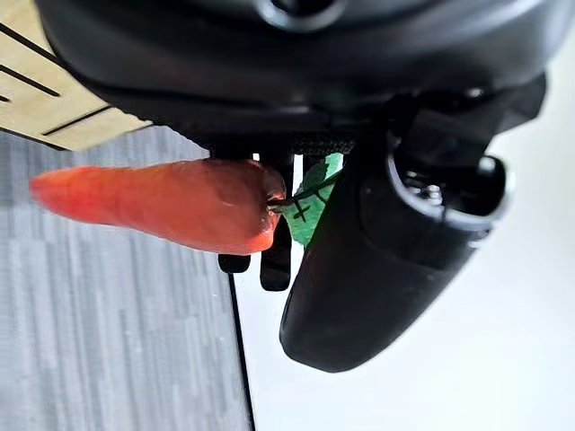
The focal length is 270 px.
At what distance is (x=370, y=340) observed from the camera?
0.07 meters

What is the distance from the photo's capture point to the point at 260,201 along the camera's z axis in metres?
0.11

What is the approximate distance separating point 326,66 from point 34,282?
3.182 ft

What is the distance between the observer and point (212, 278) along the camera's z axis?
1465 millimetres

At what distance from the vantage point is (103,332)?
0.85 meters

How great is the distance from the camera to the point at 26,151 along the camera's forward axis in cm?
73.0

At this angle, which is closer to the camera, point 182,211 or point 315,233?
point 315,233

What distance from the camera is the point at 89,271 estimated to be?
0.84 meters

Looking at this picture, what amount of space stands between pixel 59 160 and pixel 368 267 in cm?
107.9

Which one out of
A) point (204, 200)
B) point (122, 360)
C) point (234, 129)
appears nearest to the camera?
point (234, 129)

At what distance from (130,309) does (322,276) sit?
1105 mm

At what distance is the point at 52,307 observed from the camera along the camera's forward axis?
0.73 meters

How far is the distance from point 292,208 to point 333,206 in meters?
0.05

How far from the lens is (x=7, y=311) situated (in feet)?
2.08

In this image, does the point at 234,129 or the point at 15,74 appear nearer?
the point at 234,129

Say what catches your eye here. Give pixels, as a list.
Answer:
- carrot [162, 204]

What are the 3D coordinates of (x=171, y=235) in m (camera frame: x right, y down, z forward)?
(-0.062, 0.003, 0.129)

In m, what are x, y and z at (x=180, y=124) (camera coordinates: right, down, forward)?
(-0.028, -0.024, 0.063)
